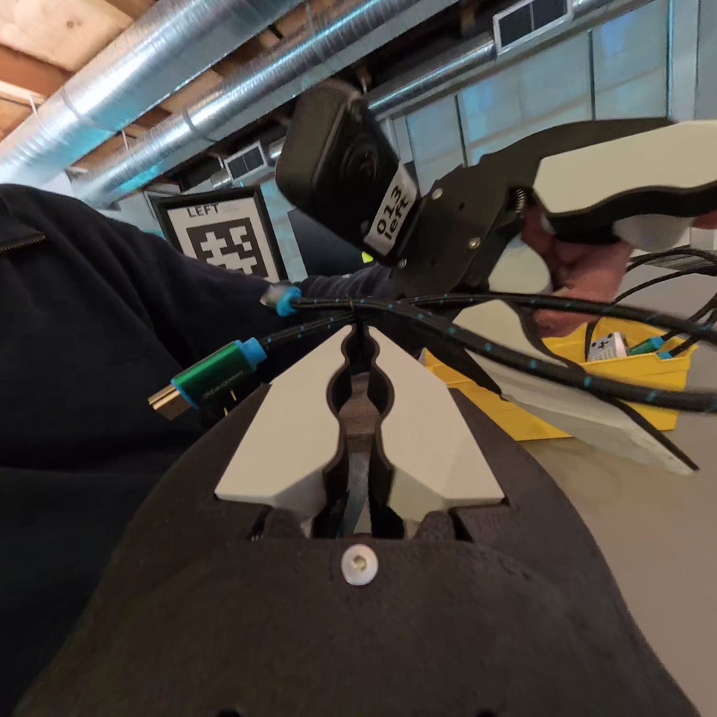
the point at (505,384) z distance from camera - 12.3 centimeters
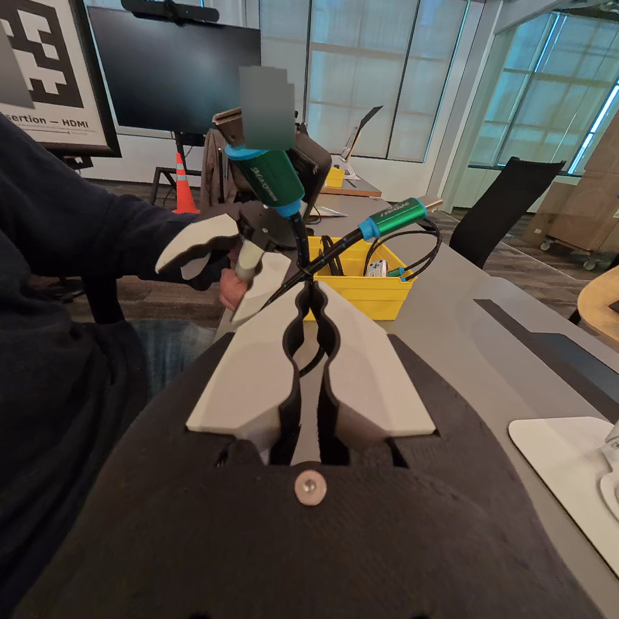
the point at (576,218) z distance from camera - 291.5 centimeters
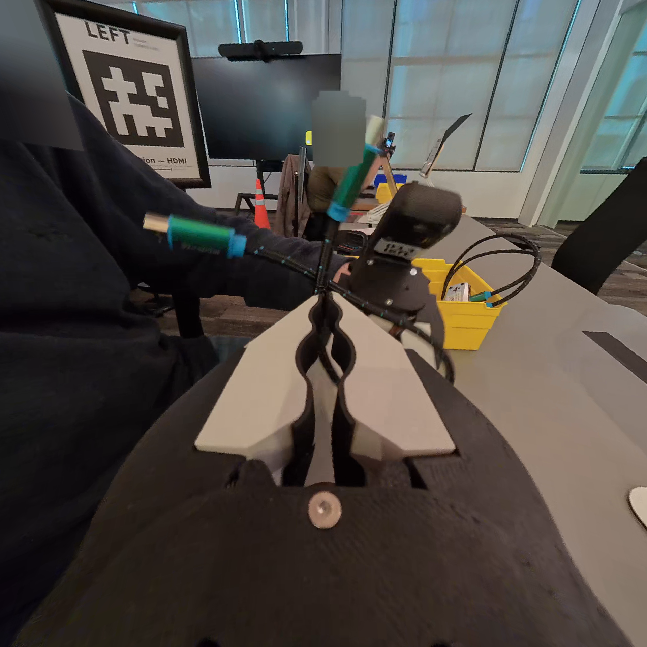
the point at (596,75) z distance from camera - 343.2 centimeters
